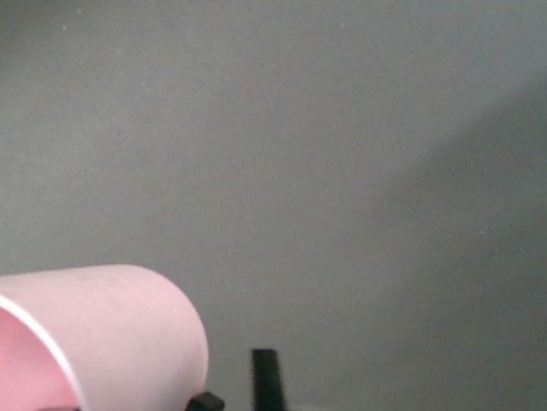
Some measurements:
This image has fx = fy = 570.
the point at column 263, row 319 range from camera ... 548 millimeters
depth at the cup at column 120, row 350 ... 131 millimeters
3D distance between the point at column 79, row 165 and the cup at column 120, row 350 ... 440 millimeters
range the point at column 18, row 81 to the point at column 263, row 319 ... 328 millimeters
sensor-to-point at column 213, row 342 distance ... 560 millimeters
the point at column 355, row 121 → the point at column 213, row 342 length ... 254 millimeters
